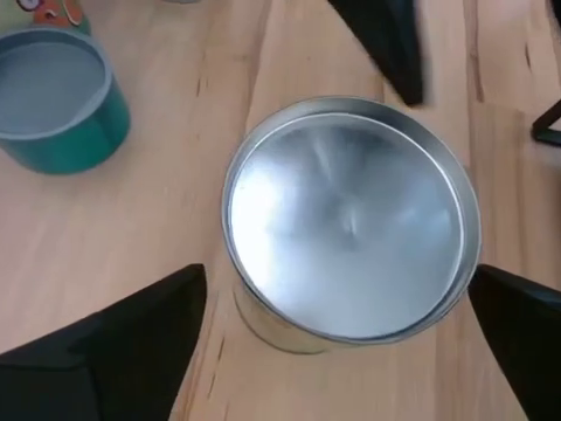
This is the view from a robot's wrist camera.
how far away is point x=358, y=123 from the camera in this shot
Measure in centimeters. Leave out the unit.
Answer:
11.3
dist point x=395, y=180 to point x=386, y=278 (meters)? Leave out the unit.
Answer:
0.029
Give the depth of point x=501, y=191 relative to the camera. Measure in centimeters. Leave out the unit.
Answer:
21.5
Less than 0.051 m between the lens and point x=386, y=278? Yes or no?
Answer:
No
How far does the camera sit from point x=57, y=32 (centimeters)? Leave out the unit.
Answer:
19.2
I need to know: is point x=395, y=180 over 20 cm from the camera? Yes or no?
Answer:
No
